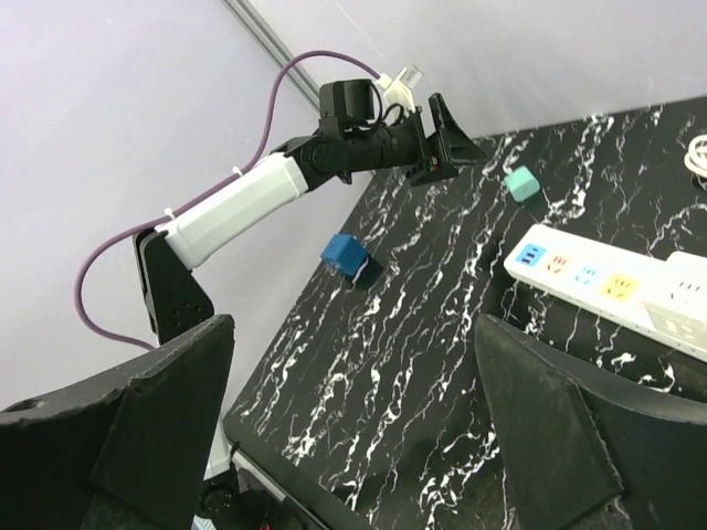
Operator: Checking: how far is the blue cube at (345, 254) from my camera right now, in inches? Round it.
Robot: 33 in.
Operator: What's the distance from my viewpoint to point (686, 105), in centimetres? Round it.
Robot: 60 cm.
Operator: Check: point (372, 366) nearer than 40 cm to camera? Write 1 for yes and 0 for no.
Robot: 0
